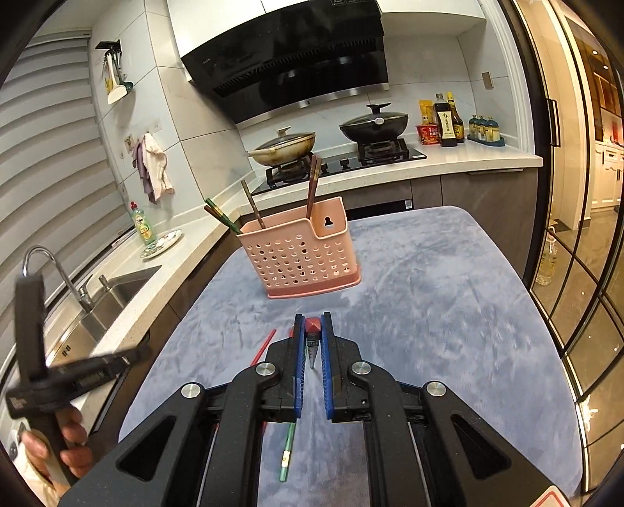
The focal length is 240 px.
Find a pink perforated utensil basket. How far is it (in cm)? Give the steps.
Position in the image: (300, 257)
Endpoints: (253, 265), (351, 239)
Apparent span = √((351 − 253)² + (265 − 239)²) = 101 px
Physical span ≈ 17.9 cm
Distance = focal length × physical span / apparent span = 240 × 17.9 / 101 = 42.5 cm
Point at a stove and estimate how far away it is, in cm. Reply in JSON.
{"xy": [390, 152], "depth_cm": 94.0}
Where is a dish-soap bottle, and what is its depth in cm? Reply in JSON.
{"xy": [141, 224], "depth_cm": 90.4}
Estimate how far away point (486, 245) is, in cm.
38.6
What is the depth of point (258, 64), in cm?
79.5
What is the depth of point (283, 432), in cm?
23.4
